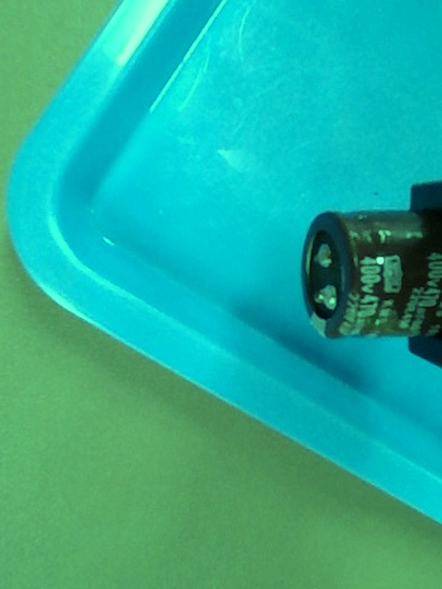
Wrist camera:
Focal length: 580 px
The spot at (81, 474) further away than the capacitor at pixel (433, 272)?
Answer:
Yep
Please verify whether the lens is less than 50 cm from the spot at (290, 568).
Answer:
Yep
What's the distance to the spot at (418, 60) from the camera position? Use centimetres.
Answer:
21.8
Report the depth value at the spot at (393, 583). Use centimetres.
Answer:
23.8
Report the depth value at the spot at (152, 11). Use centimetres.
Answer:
16.8
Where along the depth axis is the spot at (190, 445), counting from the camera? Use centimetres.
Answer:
21.6
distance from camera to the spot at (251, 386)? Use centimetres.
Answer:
18.4
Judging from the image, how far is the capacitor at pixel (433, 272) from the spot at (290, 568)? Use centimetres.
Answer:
14.6
